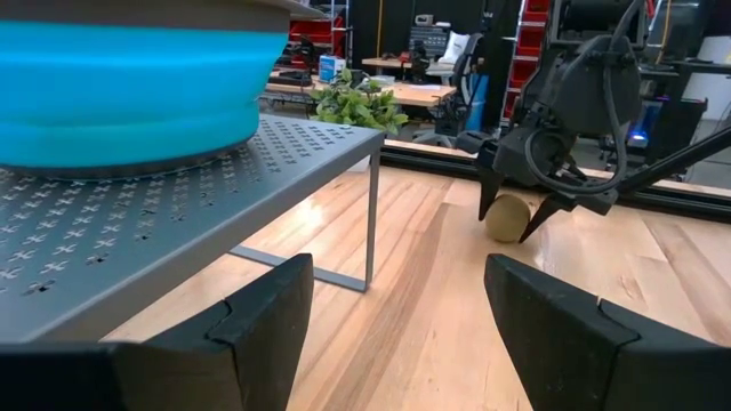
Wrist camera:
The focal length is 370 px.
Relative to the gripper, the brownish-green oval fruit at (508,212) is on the right.
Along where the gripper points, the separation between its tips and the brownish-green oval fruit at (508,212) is 31.3 centimetres.
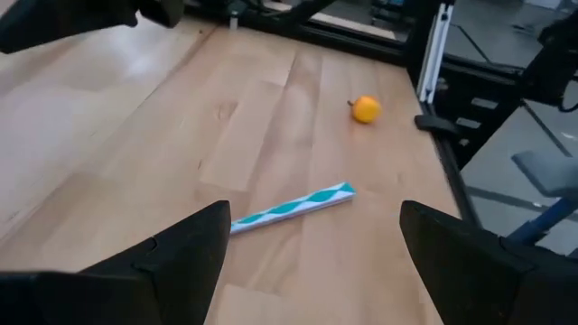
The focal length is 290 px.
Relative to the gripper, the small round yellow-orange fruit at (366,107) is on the right.
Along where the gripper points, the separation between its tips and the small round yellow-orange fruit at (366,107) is 25.2 centimetres.
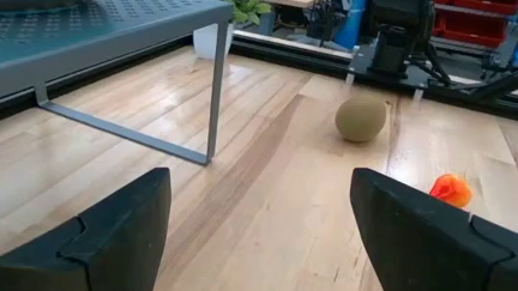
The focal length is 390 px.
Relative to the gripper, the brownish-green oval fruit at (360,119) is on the right.
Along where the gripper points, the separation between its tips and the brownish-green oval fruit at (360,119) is 31.8 centimetres.
